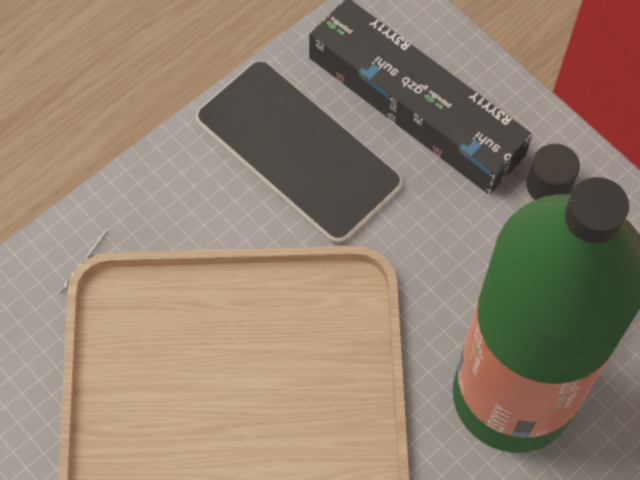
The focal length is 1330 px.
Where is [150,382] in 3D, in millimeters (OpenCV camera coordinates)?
(-121, 102, 952)

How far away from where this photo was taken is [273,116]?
1036 millimetres

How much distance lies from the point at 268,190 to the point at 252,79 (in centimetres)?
9.5

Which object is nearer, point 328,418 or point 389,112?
point 328,418

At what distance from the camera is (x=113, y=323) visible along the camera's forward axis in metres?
0.971

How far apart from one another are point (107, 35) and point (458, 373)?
1244mm

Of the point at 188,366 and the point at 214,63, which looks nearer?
the point at 188,366

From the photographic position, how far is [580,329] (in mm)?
720

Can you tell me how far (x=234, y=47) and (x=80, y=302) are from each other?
1086mm

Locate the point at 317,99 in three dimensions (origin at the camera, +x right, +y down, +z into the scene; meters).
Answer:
(-0.002, -0.111, 1.052)

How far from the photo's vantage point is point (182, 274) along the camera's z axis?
98.7 cm

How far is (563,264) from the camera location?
0.697 m

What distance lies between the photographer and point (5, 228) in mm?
1883

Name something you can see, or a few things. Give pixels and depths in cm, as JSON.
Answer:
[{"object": "phone", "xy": [299, 151], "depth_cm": 102.4}, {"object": "cylinder", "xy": [552, 171], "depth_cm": 98.5}]

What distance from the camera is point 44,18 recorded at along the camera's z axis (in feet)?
6.653

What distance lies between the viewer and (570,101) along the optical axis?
1.780 m

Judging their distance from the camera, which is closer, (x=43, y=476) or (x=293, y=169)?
(x=43, y=476)

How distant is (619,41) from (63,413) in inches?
36.65
